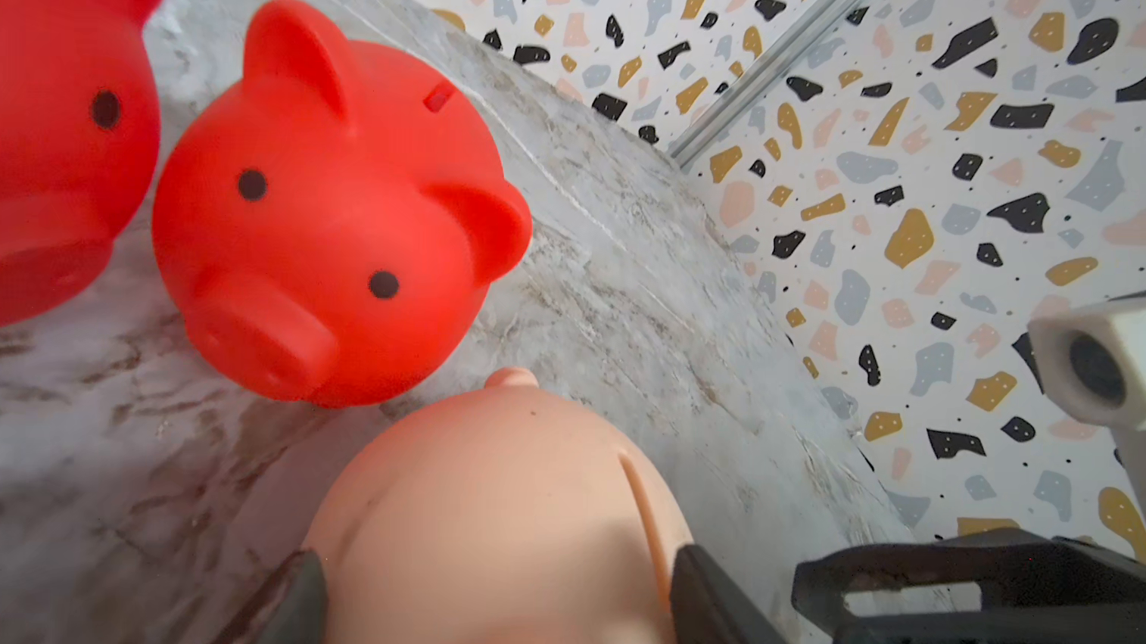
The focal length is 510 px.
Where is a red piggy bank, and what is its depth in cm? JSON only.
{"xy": [340, 219], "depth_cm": 12.2}
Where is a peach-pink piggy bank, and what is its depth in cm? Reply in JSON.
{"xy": [497, 534], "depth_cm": 8.8}
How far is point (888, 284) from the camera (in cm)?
59.0
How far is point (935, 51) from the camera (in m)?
0.59
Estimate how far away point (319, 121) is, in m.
0.12
